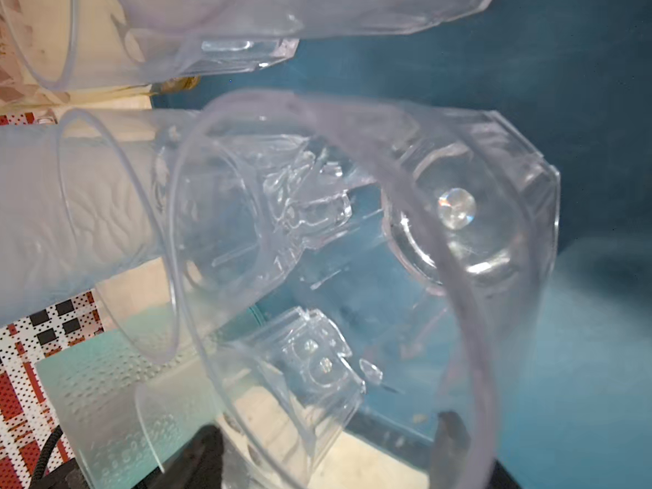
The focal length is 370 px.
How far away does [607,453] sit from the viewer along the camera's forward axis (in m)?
0.13

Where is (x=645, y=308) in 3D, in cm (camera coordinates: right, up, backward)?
(9.5, -1.8, -11.0)

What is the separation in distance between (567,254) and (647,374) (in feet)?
0.14

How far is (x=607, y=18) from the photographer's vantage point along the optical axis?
0.10 meters

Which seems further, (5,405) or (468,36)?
(5,405)

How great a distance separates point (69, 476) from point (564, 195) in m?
0.42

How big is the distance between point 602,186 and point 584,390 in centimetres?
6.7

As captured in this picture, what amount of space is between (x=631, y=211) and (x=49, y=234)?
0.679 ft

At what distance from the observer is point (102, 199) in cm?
16.5

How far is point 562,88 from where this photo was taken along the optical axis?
108 millimetres

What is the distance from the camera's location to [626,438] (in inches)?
4.88

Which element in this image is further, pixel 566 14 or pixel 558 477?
pixel 558 477

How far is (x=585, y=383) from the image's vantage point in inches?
5.01

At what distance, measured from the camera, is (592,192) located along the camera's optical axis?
0.11m

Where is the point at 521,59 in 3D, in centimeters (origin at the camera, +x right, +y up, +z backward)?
(5.9, 5.2, -11.2)

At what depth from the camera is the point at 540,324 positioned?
13.1 centimetres

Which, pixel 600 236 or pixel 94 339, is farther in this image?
pixel 94 339

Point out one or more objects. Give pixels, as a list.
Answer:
- clear faceted glass (472, 216)
